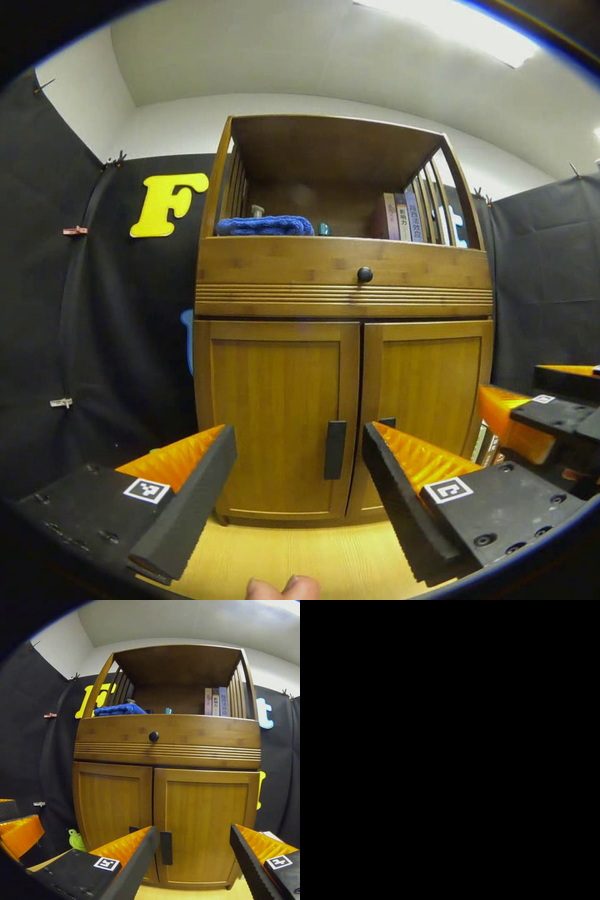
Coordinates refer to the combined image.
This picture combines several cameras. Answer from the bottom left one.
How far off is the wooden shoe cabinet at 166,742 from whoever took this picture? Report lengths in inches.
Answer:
The wooden shoe cabinet at 166,742 sits about 13.8 inches away.
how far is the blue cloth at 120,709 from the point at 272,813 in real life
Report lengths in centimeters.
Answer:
That's roughly 116.8 centimeters.
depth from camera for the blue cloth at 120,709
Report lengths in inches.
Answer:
It's about 17.4 inches away.
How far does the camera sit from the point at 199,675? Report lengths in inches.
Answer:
I'd estimate 25.2 inches.
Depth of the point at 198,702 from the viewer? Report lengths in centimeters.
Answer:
About 72.5 centimeters.
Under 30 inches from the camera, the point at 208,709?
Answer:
Yes
